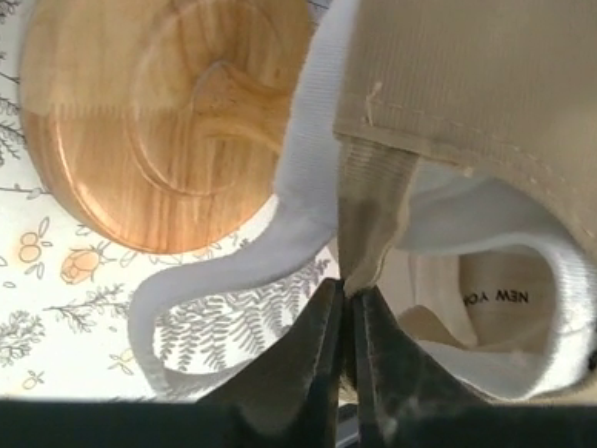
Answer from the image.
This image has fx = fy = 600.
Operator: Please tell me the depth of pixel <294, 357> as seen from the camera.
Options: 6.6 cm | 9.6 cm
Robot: 9.6 cm
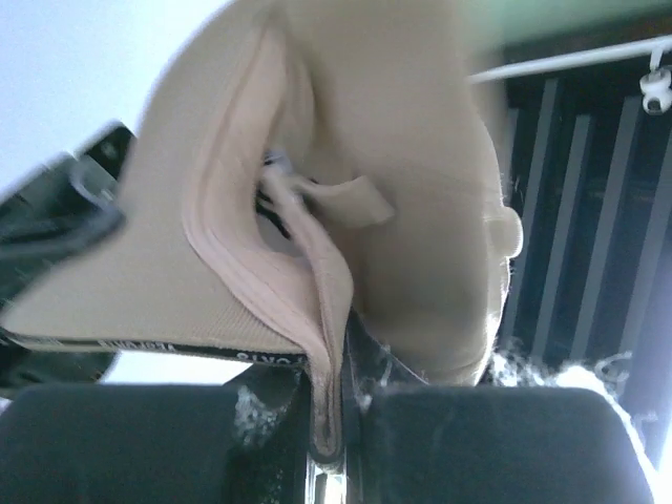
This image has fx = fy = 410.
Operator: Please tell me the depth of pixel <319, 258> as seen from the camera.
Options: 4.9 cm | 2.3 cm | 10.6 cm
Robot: 10.6 cm
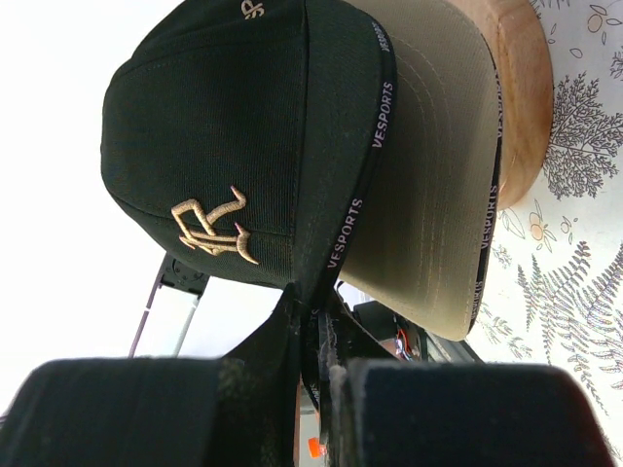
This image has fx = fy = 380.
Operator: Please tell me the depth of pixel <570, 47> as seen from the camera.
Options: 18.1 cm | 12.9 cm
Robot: 18.1 cm
